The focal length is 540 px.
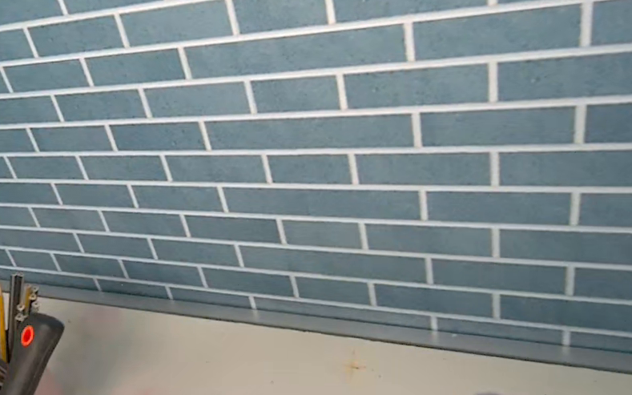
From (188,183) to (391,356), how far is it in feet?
0.924

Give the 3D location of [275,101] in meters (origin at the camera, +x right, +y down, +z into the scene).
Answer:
(-0.042, -0.090, 0.539)

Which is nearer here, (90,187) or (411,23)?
(411,23)

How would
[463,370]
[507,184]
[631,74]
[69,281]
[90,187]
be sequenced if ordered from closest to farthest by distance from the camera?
[631,74] → [507,184] → [463,370] → [90,187] → [69,281]

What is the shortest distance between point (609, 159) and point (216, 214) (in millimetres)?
387

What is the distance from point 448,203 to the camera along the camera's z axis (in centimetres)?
57.2

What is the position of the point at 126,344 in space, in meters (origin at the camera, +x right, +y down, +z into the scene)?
(-0.244, 0.174, 0.686)

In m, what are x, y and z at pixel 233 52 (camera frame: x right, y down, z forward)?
(-0.082, -0.133, 0.516)

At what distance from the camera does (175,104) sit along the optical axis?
1.856 feet

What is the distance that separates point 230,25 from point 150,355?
39.6 cm

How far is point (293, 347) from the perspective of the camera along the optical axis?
26.01 inches

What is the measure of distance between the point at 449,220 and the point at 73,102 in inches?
16.93

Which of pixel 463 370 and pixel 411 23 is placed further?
pixel 463 370

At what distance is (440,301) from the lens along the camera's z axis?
0.653 metres

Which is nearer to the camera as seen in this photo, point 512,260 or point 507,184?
point 507,184

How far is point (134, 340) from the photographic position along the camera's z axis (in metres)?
0.691

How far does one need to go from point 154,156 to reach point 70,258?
0.862ft

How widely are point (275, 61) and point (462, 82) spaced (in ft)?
0.539

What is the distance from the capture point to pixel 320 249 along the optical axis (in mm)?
645

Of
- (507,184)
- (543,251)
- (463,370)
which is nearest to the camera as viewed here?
(507,184)

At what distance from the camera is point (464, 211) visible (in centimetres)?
57.3

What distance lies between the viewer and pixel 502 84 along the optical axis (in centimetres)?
49.0

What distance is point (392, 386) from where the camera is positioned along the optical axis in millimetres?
614
